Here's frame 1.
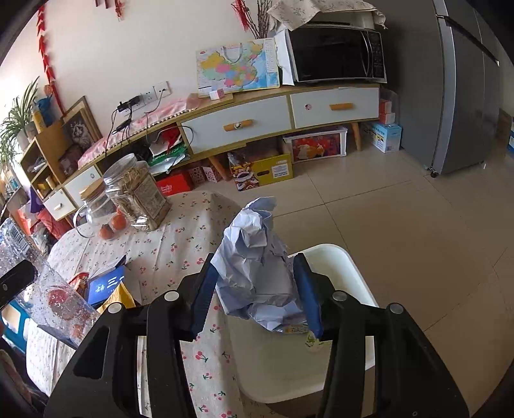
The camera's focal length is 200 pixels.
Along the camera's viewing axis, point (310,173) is 92.3 cm out.
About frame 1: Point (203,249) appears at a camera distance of 32.0 cm.
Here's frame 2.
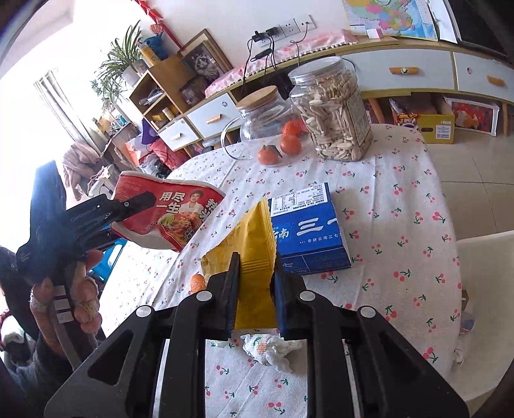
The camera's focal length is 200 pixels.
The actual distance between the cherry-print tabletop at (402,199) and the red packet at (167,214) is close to 27.7 cm.
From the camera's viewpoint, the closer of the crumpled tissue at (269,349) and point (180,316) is point (180,316).
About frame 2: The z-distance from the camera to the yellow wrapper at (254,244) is 10.4 cm.
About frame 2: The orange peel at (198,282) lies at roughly 24.8 cm from the camera.
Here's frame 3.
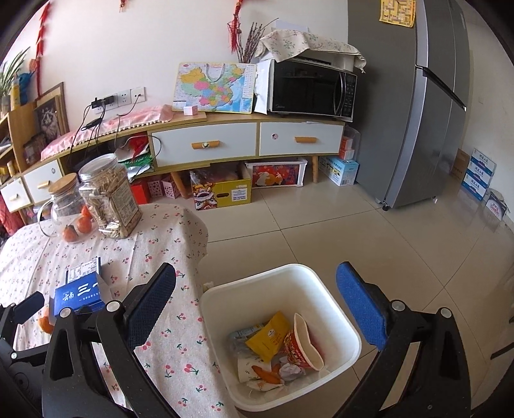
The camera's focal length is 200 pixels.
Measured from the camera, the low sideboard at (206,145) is 81.4 cm away.
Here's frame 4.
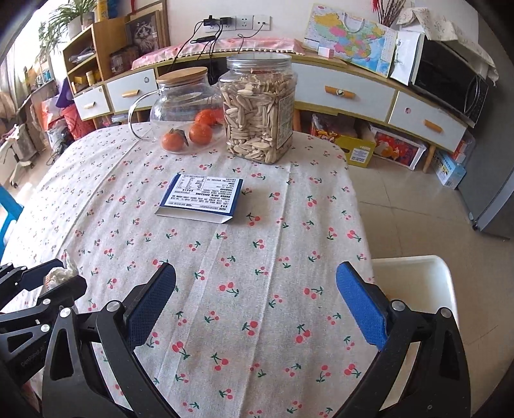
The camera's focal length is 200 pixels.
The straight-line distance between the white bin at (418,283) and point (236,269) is 35.5 cm.
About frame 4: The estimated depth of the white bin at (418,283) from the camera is 27.0 cm.
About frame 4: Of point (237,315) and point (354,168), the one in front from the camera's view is point (237,315).
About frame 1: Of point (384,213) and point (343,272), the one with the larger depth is point (384,213).
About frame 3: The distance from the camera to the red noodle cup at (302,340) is 34.7 cm.
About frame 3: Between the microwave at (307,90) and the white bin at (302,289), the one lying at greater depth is the microwave.
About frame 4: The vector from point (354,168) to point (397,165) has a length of 31.1 cm.
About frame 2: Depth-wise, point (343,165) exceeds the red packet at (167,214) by 7.4 cm.
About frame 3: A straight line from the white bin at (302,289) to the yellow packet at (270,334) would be 14.4 cm long.
